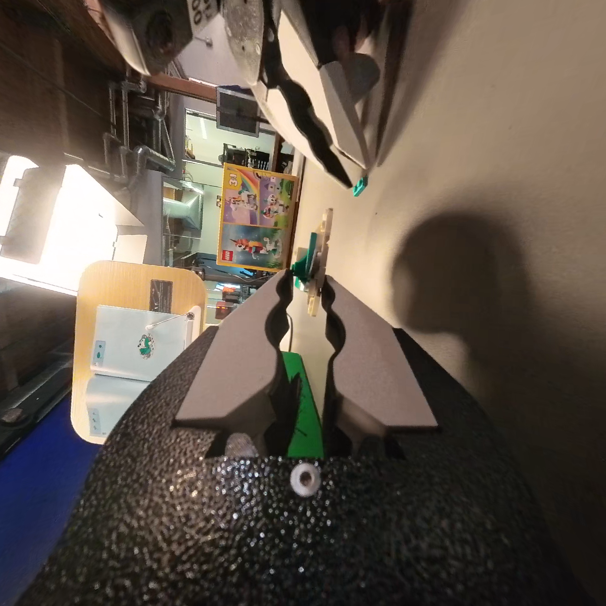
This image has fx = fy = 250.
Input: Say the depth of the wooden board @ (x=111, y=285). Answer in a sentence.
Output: The camera is 452 mm from the wooden board @ (x=111, y=285).
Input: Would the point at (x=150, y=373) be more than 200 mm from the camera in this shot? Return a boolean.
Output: True
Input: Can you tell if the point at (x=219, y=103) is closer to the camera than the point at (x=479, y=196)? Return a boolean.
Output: False
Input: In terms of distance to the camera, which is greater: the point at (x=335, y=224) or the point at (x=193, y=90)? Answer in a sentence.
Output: The point at (x=193, y=90) lies farther out.
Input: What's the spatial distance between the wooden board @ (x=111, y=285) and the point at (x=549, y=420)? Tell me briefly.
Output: Looks like 563 mm.
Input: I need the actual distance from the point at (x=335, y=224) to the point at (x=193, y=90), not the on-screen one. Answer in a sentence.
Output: I'd say 5409 mm.
